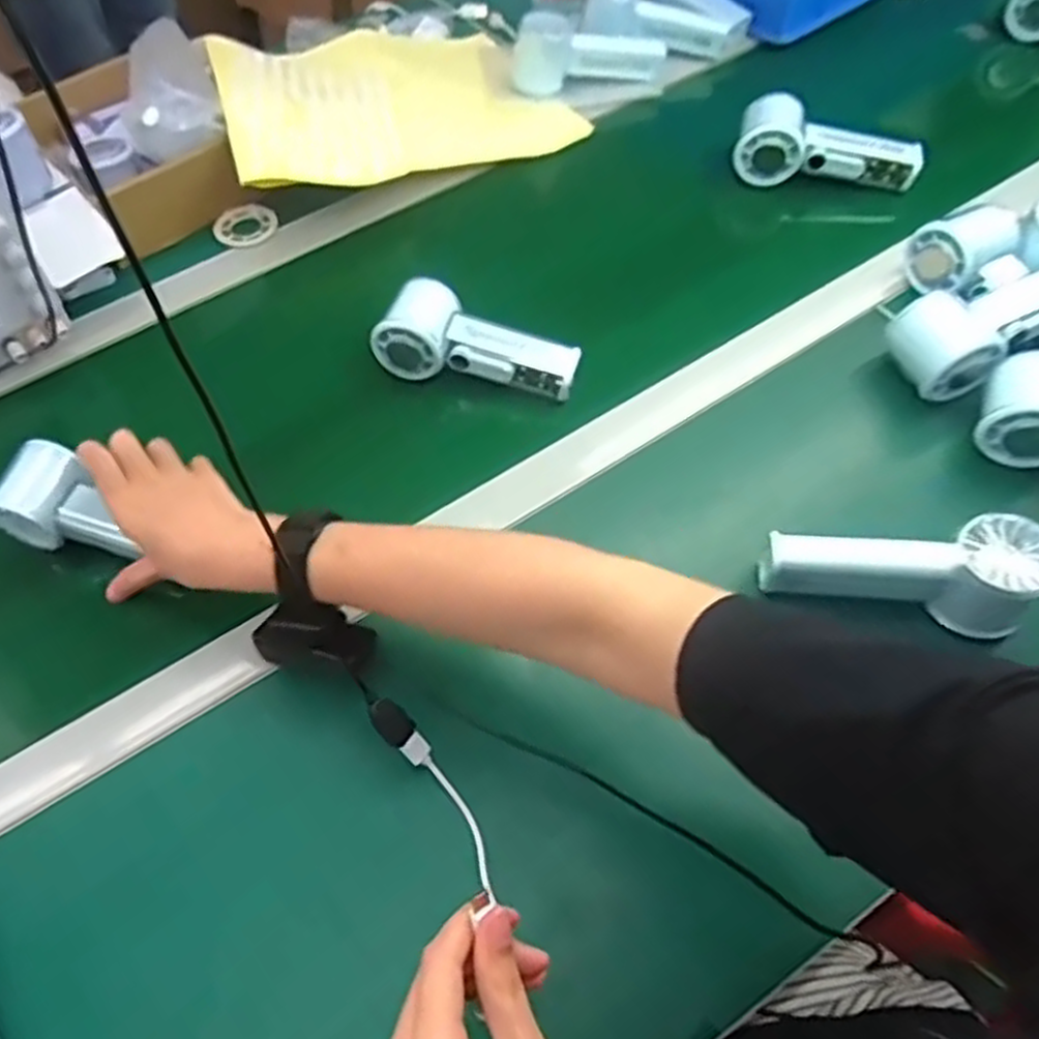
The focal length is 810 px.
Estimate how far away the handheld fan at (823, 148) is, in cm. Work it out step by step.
Endpoints: (732, 148), (924, 155)
Real size ≈ 16.9 cm
Size in the image = √((924 - 732)² + (155 - 148)²) = 192 px
Depth = focal length · real size / size in the image = 810 · 16.9 / 192 = 71.3 cm
